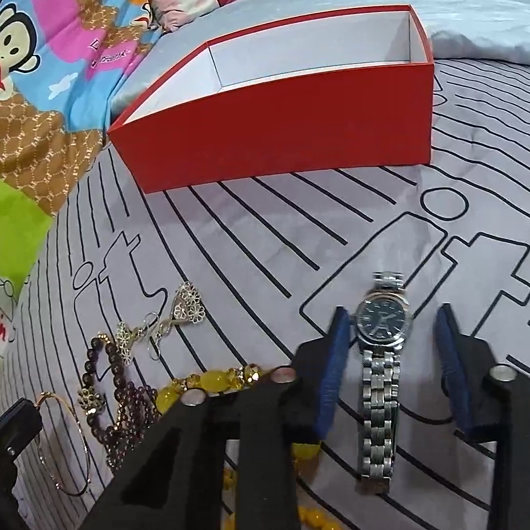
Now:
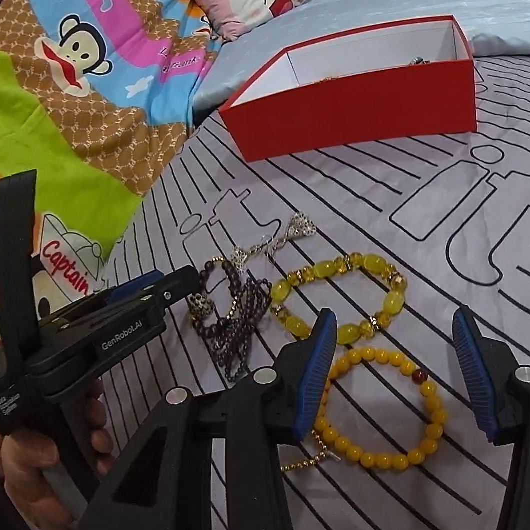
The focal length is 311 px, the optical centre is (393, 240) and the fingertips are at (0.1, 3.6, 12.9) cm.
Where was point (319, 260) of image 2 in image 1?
[210, 366]
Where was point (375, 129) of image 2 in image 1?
[296, 156]
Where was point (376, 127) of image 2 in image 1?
[297, 153]
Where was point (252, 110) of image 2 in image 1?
[154, 126]
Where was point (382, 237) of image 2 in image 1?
[290, 341]
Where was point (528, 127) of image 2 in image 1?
[500, 161]
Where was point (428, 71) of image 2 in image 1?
[375, 76]
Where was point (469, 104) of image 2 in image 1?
[423, 123]
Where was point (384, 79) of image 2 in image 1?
[321, 85]
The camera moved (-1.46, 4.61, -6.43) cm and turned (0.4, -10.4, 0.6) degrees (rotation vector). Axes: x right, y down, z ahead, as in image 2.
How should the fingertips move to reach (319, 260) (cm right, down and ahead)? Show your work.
Same point in image 1: (210, 366)
Lens distortion: too large to triangulate
Estimated depth ≈ 19.4 cm
Right of the camera ≈ -4.8 cm
Down from the camera ≈ 1.3 cm
From the fingertips = (right, down, depth) − fingertips = (-4.8, 1.3, 19.4) − (0.1, 3.6, 12.9) = (-4.9, -2.3, 6.5) cm
Between the fingers? no
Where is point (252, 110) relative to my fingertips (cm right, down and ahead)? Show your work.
Same point in image 1: (154, 126)
Lens distortion: large, but it mostly cancels out here
Corrected for the turn = (154, 126) rotated by (-0.4, 10.4, -0.6) degrees = (233, 143)
Disparity in y = 143 − 110 = 33 px
Pixels from centre = 143 − 240 = -97 px
Depth = (focal length × move down − pixels from centre × move ahead) ÷ disparity = (311 × 4.61 − (-97) × (-6.43)) ÷ 33 = (1433.71 − 623.71) ÷ 33 = 810 ÷ 33 = 24.5 cm
Right of the camera ≈ -12.9 cm
Down from the camera ≈ -11.8 cm
From the fingertips = (right, down, depth) − fingertips = (-12.9, -11.8, 24.5) − (0.1, 3.6, 12.9) = (-13.0, -15.4, 11.6) cm
Between the fingers? no
